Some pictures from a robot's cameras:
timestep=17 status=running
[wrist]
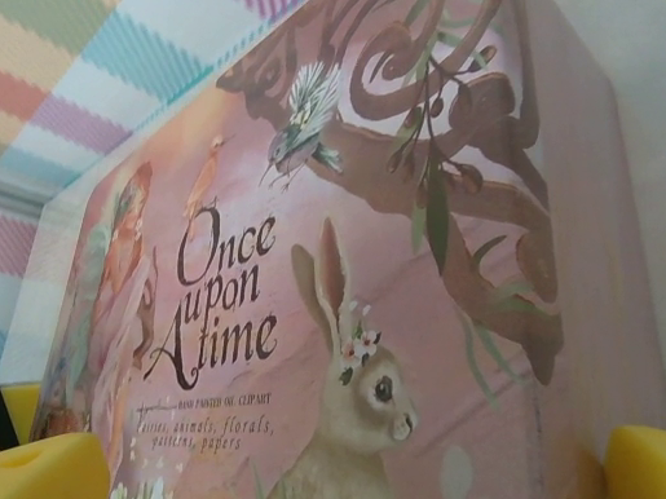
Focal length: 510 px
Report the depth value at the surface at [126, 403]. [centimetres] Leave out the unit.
17.0
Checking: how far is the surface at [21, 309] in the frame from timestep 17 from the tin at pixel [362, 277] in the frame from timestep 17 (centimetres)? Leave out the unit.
74.7
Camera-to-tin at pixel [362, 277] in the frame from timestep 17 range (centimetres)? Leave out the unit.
10.5
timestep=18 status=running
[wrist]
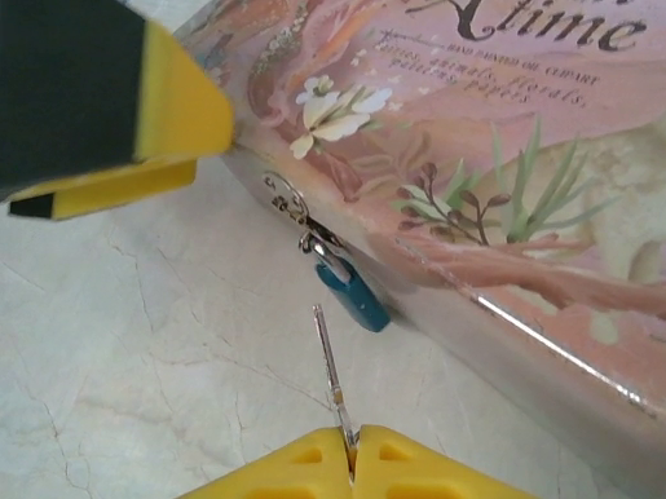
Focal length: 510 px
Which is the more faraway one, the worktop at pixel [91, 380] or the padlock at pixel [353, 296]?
worktop
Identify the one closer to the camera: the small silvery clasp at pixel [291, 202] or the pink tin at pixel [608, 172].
pink tin
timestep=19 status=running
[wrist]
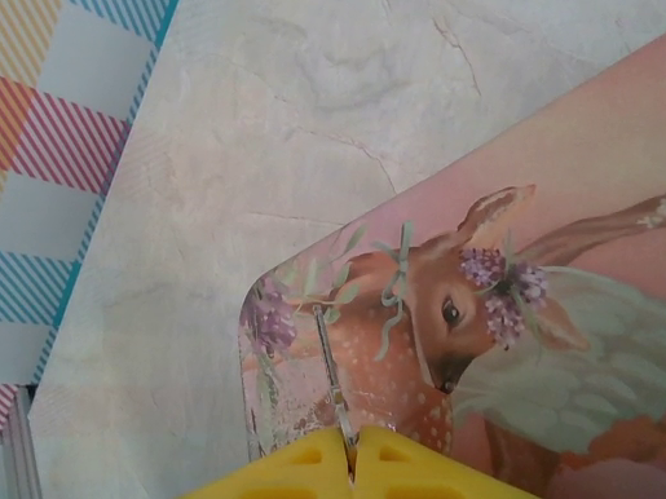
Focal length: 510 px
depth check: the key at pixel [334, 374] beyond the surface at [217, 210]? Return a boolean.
false
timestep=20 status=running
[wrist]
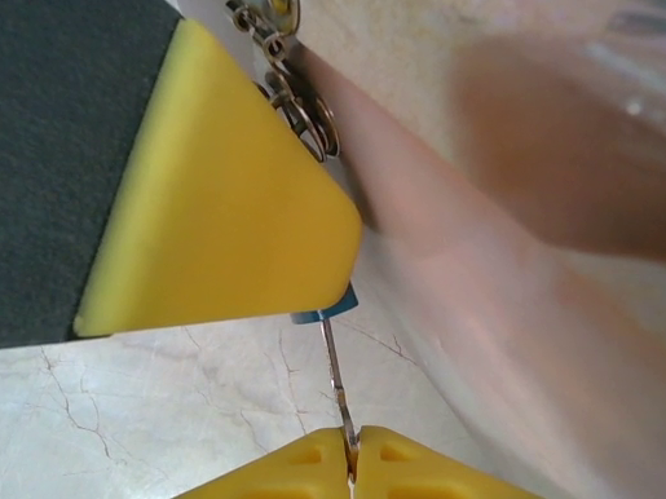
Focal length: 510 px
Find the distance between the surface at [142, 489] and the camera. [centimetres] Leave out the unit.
17.6
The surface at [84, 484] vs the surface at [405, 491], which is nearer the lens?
surface at [405, 491]
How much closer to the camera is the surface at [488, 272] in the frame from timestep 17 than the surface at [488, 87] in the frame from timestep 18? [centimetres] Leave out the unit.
4.6
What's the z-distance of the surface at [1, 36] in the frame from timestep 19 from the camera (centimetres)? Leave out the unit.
46.6
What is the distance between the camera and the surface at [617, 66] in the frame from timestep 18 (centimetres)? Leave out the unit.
11.8
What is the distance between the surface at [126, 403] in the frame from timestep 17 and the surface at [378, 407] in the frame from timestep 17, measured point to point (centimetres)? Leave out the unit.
11.2
